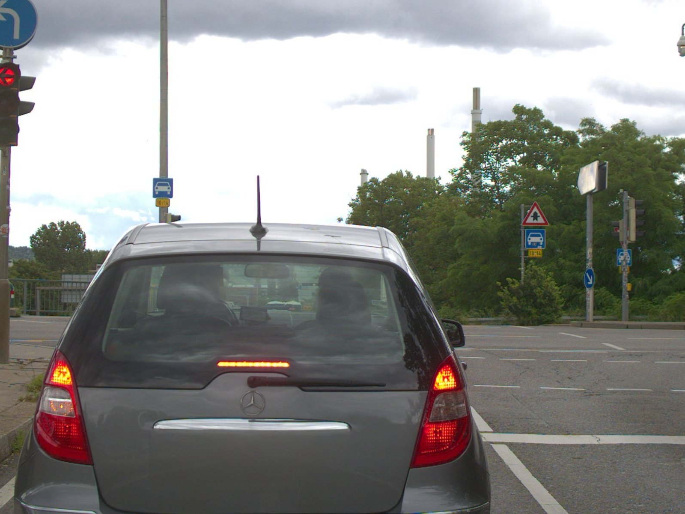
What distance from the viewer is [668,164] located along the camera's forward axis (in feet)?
188

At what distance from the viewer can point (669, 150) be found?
56945mm

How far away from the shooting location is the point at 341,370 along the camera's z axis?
544 centimetres

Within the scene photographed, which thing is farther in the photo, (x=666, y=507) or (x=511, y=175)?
(x=511, y=175)

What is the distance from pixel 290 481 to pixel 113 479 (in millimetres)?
618

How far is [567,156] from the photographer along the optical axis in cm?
7111

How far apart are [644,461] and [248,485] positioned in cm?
566

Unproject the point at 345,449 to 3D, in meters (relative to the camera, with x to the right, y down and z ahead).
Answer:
(0.01, 0.67, 5.12)

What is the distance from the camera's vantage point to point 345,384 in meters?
5.08

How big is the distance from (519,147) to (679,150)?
49.7ft

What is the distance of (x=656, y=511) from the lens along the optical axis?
27.8ft

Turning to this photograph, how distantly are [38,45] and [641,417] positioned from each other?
724 cm

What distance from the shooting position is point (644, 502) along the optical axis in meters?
8.74

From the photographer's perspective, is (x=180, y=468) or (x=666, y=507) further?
(x=666, y=507)

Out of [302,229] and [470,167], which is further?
[470,167]

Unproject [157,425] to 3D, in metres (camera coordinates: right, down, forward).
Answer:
(-0.64, 0.58, 5.07)

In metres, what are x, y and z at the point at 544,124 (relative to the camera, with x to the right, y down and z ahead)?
(10.27, -6.67, 74.58)

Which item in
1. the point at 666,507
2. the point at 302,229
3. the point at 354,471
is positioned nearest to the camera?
the point at 354,471

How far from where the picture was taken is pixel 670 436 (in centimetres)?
1183

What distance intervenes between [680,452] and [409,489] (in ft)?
20.5

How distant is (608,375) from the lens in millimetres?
17770

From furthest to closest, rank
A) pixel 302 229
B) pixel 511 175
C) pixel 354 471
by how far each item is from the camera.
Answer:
1. pixel 511 175
2. pixel 302 229
3. pixel 354 471

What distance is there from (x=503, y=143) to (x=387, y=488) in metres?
68.9
